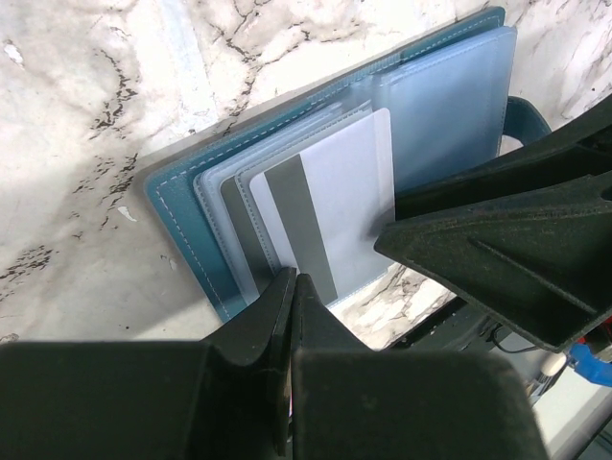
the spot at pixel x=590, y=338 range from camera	138 millimeters
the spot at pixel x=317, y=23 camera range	117 millimeters
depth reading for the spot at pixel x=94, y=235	110 millimeters
